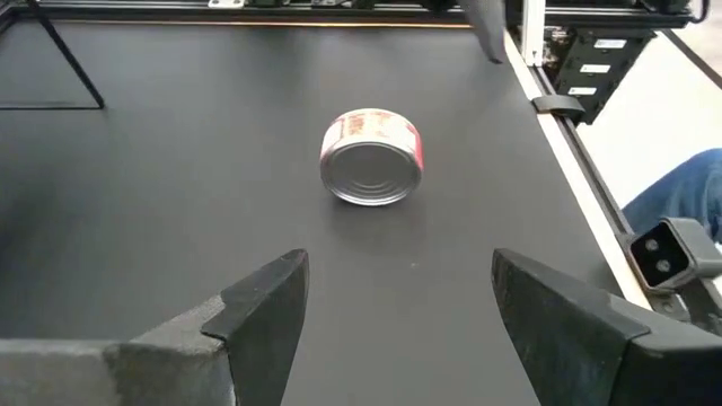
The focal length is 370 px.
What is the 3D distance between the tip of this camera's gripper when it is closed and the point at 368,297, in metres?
0.184

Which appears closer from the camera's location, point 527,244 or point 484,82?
point 527,244

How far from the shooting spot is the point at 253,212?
13.13 inches

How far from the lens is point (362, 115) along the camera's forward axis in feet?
0.936

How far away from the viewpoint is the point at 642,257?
0.286 m

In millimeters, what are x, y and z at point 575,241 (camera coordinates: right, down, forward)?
(189, 31, 322)

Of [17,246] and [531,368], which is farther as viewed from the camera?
[17,246]

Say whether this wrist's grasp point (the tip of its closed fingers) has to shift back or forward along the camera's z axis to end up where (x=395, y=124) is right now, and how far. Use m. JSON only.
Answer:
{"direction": "forward", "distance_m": 0.176}

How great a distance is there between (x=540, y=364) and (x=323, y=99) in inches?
15.90

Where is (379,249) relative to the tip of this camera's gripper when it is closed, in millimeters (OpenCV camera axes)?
(3, 17, 203)

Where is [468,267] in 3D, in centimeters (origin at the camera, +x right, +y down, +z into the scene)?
(8.7, 5.0, 30.4)

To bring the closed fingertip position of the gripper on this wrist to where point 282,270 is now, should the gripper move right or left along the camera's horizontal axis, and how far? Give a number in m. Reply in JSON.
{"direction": "left", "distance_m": 0.030}

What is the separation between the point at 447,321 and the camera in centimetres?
27.5

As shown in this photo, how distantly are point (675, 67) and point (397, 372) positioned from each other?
258.6cm

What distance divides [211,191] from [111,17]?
1.361 feet

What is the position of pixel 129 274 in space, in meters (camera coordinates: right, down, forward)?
(-0.190, 0.055, 0.293)

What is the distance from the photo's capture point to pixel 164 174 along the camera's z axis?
14.20 inches

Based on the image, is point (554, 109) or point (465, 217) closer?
point (465, 217)

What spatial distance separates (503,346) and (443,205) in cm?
13.3

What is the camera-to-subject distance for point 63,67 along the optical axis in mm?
471

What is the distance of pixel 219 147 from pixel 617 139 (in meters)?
1.786

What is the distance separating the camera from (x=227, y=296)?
0.075m

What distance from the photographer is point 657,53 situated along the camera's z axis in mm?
2076

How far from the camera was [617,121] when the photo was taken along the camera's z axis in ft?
5.529

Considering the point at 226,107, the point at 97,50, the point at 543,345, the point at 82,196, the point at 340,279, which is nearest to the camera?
the point at 543,345

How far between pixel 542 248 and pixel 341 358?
19.5 centimetres

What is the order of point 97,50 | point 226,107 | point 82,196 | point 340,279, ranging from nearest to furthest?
1. point 340,279
2. point 82,196
3. point 226,107
4. point 97,50
